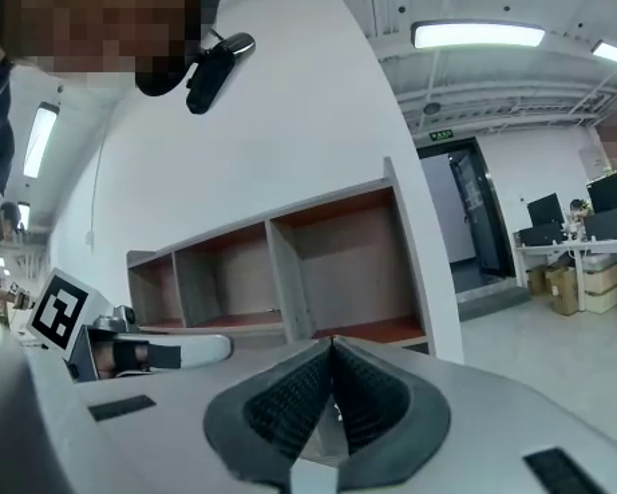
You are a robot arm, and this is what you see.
Find the real distance, not the image one, between the spot at (461, 205) and the spot at (335, 285).
about 346.0 cm
What distance separates the spot at (469, 300) from the camera?
about 235.4 cm
Guess how far the spot at (461, 205) is from the lens.
about 277.8 cm
Which of the spot at (220, 208) and the spot at (447, 181) is at the greater distance from the camera?
the spot at (447, 181)
